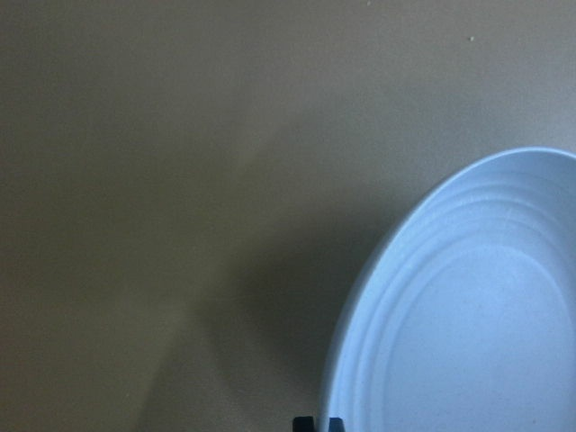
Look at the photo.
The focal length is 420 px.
Q1. The spot at pixel 498,85 vs the spot at pixel 23,353: is the first one nearer the camera? Answer yes or no.
A1. no

Q2. What distance separates the spot at pixel 190,242 from the camera? I need it in meters.
A2. 0.190 m

Q3. Looking at this photo, is the spot at pixel 102,30 or the spot at pixel 463,254 farther from where the picture was taken?
A3. the spot at pixel 463,254

Q4. What depth would a depth sensor at the camera report for the spot at pixel 310,276? I need it in meters.
A4. 0.212 m

Q5. Checking: how far is the spot at pixel 310,276 from the spot at pixel 498,85? I need it in meters.
A5. 0.157 m

Q6. Can you estimate how far the spot at pixel 190,242 is from the spot at pixel 23,353? I need it in meters.
A6. 0.080 m

Q7. Could you estimate how far the spot at pixel 276,375 is from the camera? I need it in meters.
A7. 0.209 m

Q8. Judging from the image, how far is the spot at pixel 102,30 from the spot at pixel 276,375? I need it in meters.
A8. 0.175 m

